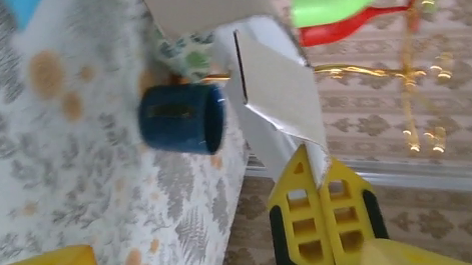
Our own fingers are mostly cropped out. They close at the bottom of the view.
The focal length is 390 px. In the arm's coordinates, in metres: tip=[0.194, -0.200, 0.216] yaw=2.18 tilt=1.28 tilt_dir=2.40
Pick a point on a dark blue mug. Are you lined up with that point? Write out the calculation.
Dark blue mug: at (181, 118)
Going straight down, the gripper lands: left of the image
Offset right in the image ≈ 0.321 m
Offset up in the image ≈ -0.048 m
Image right, in the arm's axes = (cos(yaw), sin(yaw)) = (cos(2.18), sin(2.18)) = (-0.572, 0.820)
Image up, in the arm's axes = (-sin(yaw), cos(yaw)) = (-0.820, -0.572)
Move = offset right * image right + offset up * image up = 0.321 * (-0.572, 0.820) + (-0.048) * (-0.820, -0.572) = (-0.144, 0.291) m
New position = tip + move = (0.194, -0.200) + (-0.144, 0.291) = (0.050, 0.091) m
Distance to move = sqrt((-0.144)^2 + 0.291^2) = 0.325 m
Lined up (within 0.02 m)? 0.325 >= 0.02, so no
